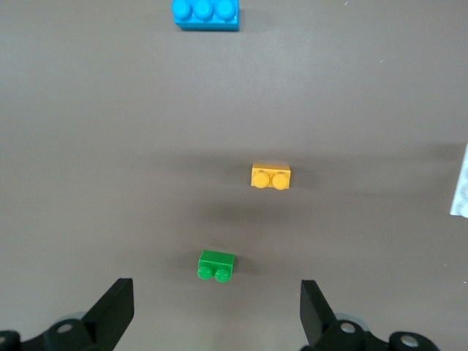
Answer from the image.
**Question:** Do you know how wide the green brick is, in centimeters? Round it. Just the number.
**Answer:** 6

